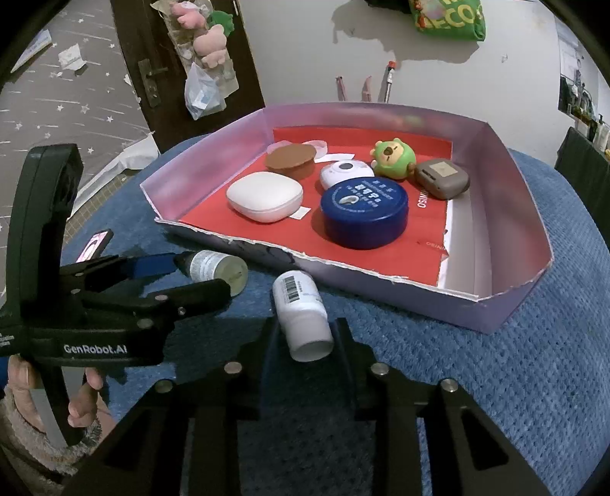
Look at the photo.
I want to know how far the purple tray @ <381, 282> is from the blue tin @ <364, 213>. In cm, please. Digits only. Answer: 5.8
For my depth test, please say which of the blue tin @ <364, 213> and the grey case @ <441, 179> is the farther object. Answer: grey case
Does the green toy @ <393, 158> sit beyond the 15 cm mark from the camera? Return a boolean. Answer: True
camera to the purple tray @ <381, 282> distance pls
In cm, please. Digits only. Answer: 10.8
